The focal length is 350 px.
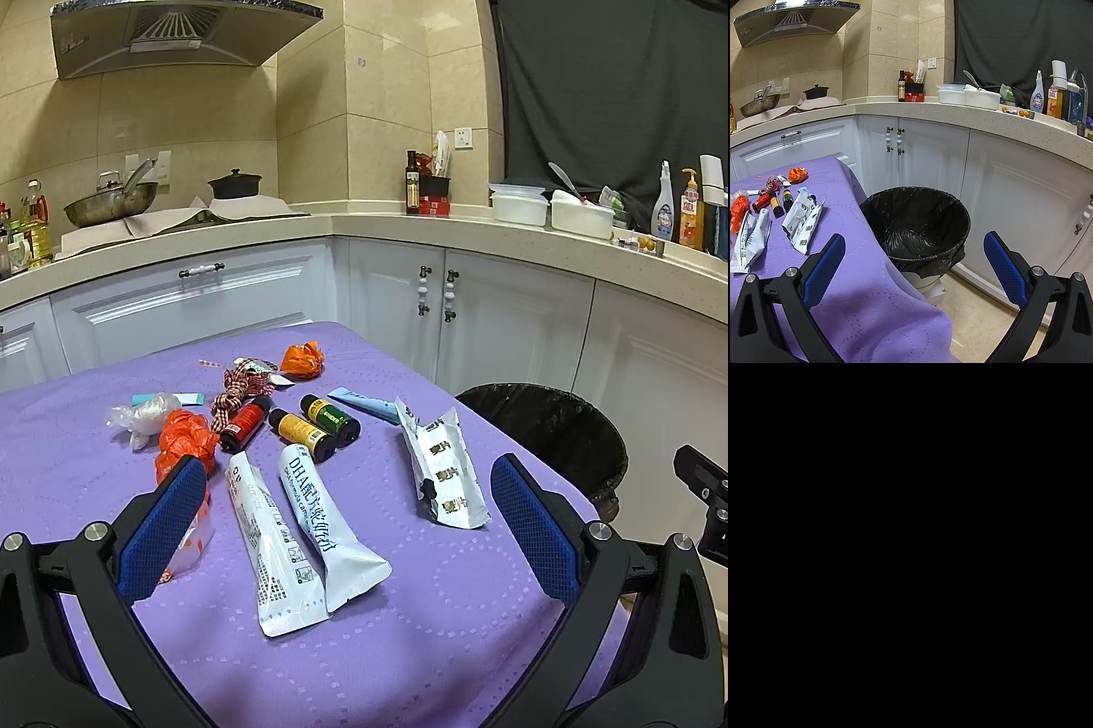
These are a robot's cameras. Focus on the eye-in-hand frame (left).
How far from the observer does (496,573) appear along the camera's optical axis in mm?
181

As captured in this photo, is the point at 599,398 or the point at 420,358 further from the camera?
the point at 420,358

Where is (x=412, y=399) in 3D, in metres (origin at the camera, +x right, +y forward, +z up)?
(0.052, 0.370, -0.038)

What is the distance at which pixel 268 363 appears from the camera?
396 millimetres

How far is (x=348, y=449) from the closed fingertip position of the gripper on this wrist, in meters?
0.170

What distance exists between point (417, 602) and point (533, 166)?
136.0 cm

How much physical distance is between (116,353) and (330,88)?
3.674 ft

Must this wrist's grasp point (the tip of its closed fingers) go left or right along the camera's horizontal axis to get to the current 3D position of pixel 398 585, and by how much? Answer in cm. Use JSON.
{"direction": "right", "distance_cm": 2.8}

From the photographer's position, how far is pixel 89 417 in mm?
317

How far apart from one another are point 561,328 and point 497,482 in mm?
592

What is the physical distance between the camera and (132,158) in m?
0.854

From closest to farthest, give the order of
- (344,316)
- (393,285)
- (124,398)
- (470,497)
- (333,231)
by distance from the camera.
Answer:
(470,497) → (124,398) → (393,285) → (333,231) → (344,316)

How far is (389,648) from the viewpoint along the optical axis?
0.456 feet

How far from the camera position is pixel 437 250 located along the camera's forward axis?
747 millimetres

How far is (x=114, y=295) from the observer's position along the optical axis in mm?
646

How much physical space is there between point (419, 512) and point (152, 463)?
0.235 meters

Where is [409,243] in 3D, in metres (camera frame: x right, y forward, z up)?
(0.112, 0.800, 0.291)

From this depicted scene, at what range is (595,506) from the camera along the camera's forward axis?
0.305 meters

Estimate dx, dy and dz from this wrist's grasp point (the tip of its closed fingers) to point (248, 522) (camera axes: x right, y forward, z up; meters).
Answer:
(-0.067, 0.062, -0.066)

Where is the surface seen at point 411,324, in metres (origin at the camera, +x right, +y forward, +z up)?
(0.123, 0.885, 0.103)

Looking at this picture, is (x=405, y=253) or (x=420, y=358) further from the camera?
(x=420, y=358)

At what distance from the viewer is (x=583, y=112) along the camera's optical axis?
30.42 inches

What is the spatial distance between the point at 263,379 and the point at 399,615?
27.7 cm

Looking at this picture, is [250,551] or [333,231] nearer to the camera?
[250,551]

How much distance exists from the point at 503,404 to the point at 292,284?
0.687 metres

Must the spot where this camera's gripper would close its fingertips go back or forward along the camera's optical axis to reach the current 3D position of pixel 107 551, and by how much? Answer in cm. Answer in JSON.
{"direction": "back", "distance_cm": 7.4}

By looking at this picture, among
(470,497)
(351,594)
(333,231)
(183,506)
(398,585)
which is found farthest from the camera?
(333,231)
